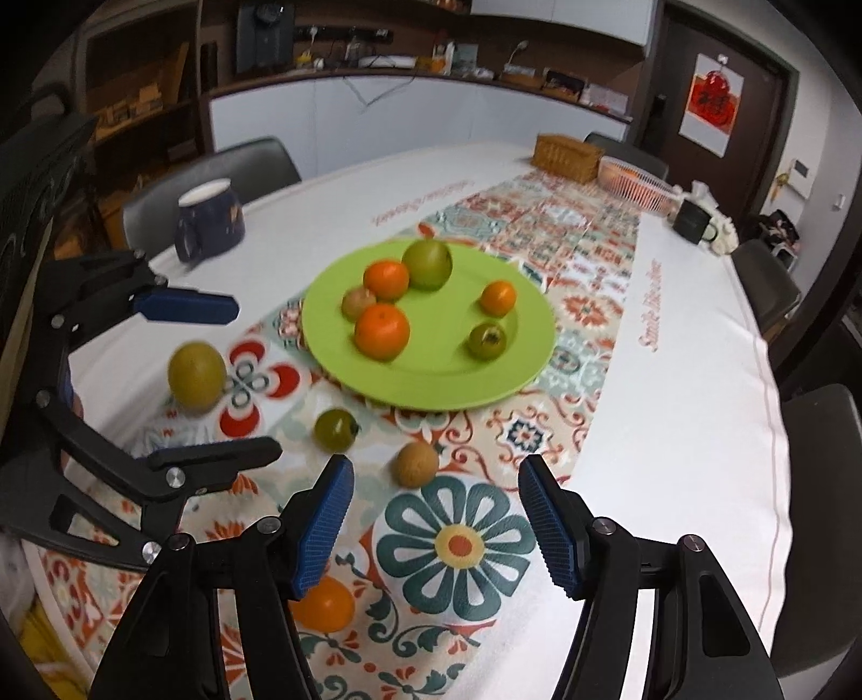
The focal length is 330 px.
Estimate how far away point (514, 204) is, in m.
0.510
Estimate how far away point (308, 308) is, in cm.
26.1
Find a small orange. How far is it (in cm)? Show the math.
Position in the image: (381, 334)
Edges: (365, 354), (399, 309)
Span in pixels = √((399 - 365)² + (354 - 309)²) = 56 px
True span ≈ 4.0 cm
Depth = focal length · true span / span in pixels = 330 · 4.0 / 56 = 23.6 cm
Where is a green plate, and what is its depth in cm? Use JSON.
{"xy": [435, 375], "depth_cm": 24.3}
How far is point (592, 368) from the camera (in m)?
0.275
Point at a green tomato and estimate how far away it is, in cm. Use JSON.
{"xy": [336, 428], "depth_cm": 19.2}
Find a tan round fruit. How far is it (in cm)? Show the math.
Position in the image: (417, 462)
Edges: (416, 441), (416, 488)
Span in pixels = 488 - 441 = 47 px
True span ≈ 2.7 cm
Depth = focal length · true span / span in pixels = 330 · 2.7 / 47 = 19.0 cm
